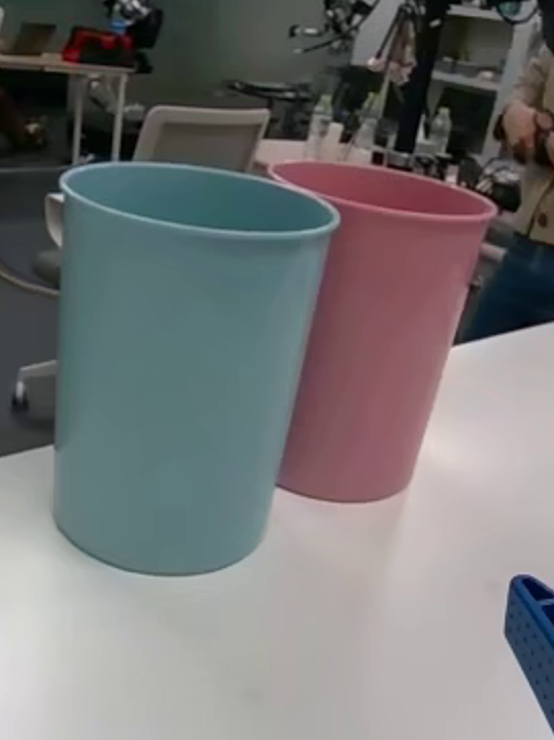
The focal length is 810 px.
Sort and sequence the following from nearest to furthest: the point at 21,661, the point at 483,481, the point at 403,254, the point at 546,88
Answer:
the point at 21,661, the point at 403,254, the point at 483,481, the point at 546,88

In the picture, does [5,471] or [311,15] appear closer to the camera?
[5,471]

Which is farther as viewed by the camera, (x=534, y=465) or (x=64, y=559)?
(x=534, y=465)

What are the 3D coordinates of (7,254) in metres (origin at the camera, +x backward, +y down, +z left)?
(-3.324, -0.489, 1.141)

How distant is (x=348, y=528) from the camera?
0.525m

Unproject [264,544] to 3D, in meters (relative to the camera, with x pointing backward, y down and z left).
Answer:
(-0.491, 0.107, 0.008)

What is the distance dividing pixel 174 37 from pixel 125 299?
5.412 m

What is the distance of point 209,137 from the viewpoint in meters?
1.702

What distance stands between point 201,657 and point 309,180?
32.3 centimetres

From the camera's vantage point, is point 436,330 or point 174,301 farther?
point 436,330

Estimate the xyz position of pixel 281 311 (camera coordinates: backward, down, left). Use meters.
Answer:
(-0.395, -0.028, -0.002)

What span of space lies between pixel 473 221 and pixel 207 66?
539.8 cm

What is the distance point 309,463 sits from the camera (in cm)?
54.1

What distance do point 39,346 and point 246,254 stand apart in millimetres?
2447

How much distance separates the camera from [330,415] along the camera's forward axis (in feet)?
1.714

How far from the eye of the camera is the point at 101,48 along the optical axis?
412.4 centimetres

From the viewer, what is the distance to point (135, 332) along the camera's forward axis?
1.241 feet

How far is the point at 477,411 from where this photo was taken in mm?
744

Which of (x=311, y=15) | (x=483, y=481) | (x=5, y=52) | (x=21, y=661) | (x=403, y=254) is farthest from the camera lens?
(x=311, y=15)

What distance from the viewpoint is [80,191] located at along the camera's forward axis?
16.56 inches

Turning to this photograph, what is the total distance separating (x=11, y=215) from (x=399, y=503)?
363.5cm

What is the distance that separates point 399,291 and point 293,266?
120mm

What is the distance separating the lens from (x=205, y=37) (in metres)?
5.406
